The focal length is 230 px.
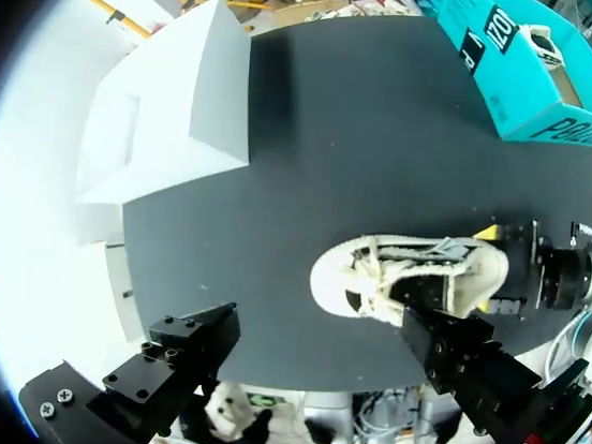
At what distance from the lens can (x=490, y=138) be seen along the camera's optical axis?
235mm

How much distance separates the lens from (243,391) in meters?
1.190

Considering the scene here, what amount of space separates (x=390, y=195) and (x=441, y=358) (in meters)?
0.255

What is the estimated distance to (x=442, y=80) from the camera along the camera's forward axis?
0.837 feet

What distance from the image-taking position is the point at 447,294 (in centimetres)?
18.2

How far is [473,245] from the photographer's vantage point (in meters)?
0.218

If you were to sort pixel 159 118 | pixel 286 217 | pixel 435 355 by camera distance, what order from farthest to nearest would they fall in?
pixel 159 118, pixel 286 217, pixel 435 355

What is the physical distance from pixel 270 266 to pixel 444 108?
0.358 meters

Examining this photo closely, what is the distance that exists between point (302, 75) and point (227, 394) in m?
1.794

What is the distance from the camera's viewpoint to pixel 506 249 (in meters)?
0.228

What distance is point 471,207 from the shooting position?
0.818 feet

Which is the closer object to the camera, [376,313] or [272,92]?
[376,313]

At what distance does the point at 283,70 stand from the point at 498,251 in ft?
1.402

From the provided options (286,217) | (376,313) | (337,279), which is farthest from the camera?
(286,217)

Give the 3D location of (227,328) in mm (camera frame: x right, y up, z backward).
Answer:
(-33, -49, -94)

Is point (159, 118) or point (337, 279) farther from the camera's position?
point (159, 118)

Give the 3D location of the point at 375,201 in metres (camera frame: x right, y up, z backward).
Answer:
(0.106, 0.028, -0.289)

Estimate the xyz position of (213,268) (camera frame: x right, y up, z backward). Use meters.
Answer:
(-0.137, -0.076, -0.355)

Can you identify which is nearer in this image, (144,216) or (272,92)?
(272,92)

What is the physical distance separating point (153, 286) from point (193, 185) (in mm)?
238

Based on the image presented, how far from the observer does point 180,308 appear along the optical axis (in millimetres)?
380

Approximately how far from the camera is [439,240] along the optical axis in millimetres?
241

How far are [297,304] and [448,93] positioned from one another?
40.4cm
